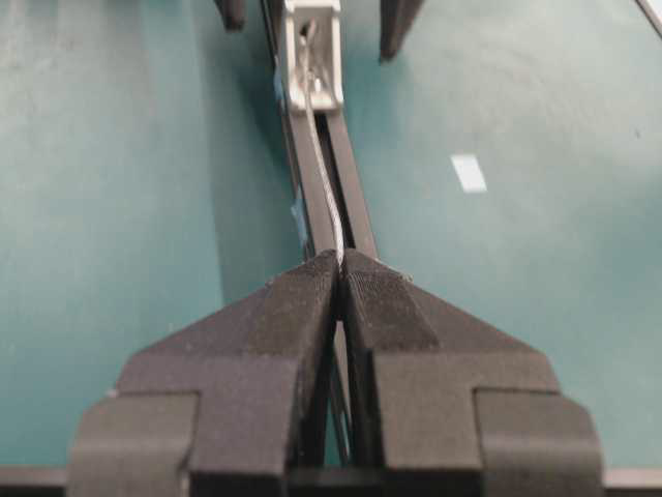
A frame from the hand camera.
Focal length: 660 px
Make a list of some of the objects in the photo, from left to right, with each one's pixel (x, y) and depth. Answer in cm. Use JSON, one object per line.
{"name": "white plastic clip", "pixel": [327, 94], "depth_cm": 23.2}
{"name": "black metal rail", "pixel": [335, 144], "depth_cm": 22.5}
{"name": "white paper piece", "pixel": [467, 168], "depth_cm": 27.4}

